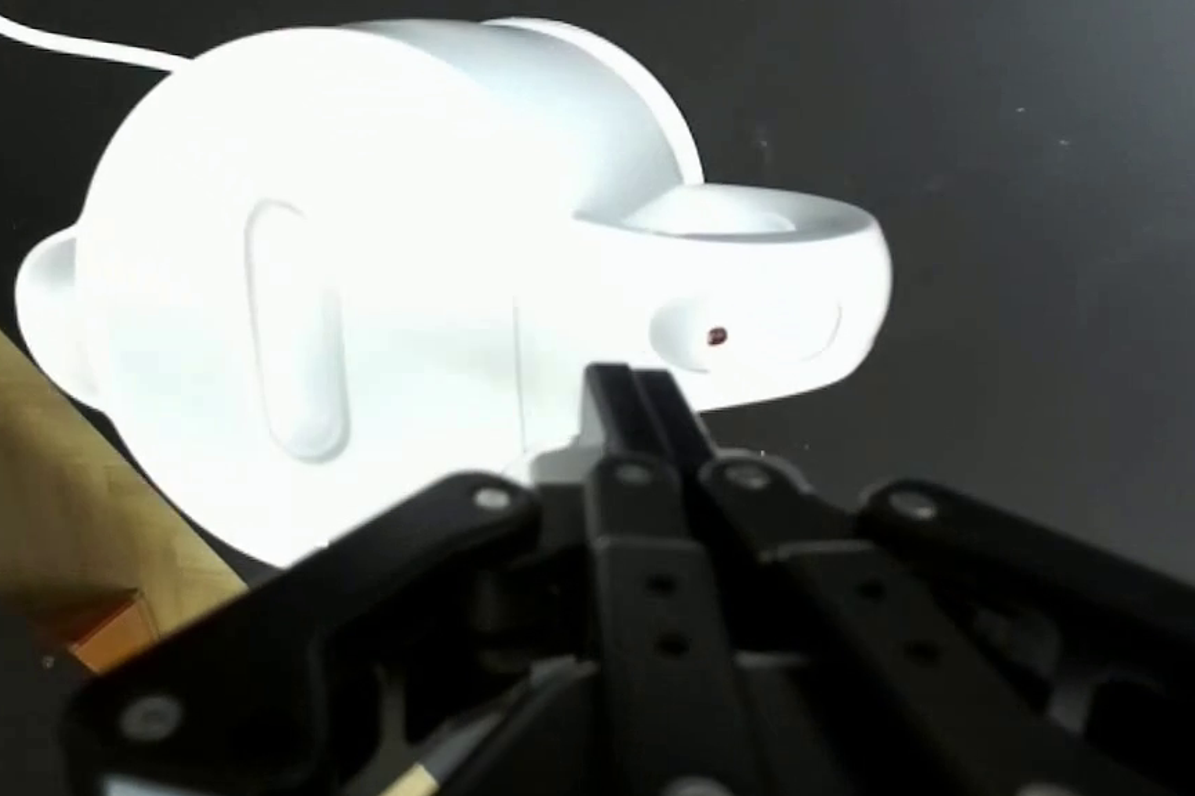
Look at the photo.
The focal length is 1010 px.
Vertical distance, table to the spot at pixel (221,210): 0.177 m.
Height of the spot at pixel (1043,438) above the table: 0.000 m.
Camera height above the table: 0.366 m.
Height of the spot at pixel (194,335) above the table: 0.179 m.
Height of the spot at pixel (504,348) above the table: 0.181 m.
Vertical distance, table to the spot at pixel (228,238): 0.178 m.
